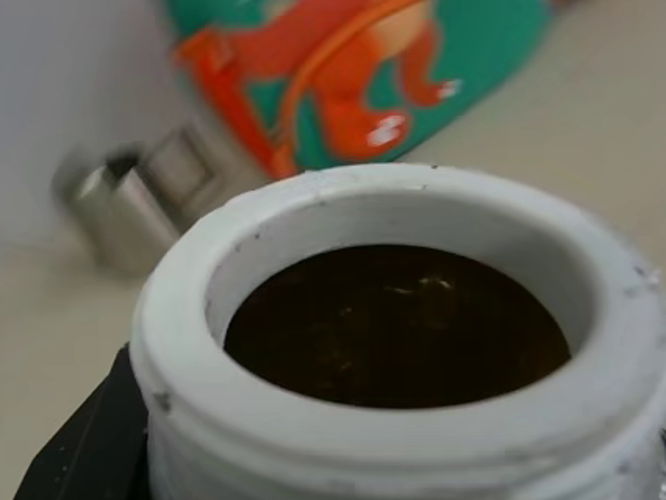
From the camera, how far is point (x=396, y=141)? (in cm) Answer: 40.0 cm
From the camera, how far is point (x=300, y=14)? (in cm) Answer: 34.5 cm
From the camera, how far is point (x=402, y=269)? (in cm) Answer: 7.4 cm
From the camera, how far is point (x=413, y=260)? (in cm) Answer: 7.4 cm
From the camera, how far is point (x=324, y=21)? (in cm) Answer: 35.1 cm
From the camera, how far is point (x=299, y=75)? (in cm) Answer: 35.8 cm
